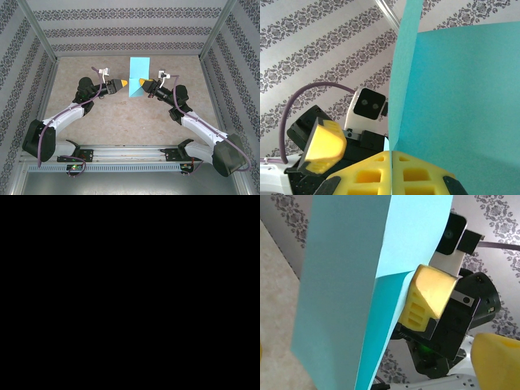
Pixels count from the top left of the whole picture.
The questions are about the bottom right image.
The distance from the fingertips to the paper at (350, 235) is 51 millimetres.
